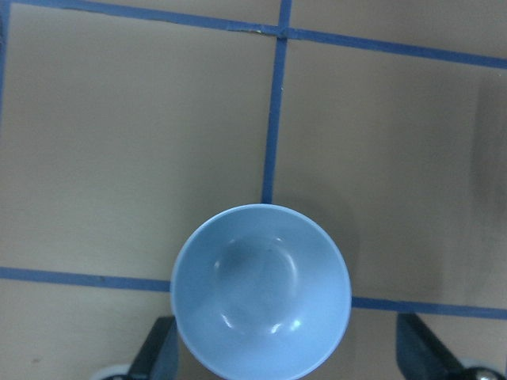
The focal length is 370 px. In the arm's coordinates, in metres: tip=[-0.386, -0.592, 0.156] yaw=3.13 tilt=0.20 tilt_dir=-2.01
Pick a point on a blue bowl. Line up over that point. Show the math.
Blue bowl: pixel (261, 283)
Spot straight below the gripper: (256, 269)
Gap right in the picture ≈ 0.004 m
Gap up in the picture ≈ -0.012 m
Picture right, in the arm's axes = (cos(yaw), sin(yaw)) = (cos(3.13), sin(3.13)) = (-1.000, 0.012)
Picture up, in the arm's axes = (-sin(yaw), cos(yaw)) = (-0.012, -1.000)
Move = gap right × picture right + gap up × picture up = 0.004 × (-1.000, 0.012) + (-0.012) × (-0.012, -1.000) = (-0.004, 0.012) m
Target = tip + move = (-0.386, -0.592) + (-0.004, 0.012) = (-0.390, -0.580) m
Distance to move = √((-0.004)² + 0.012²) = 0.013 m
Lined up before moving (within 0.02 m)? 0.013 < 0.02, so yes
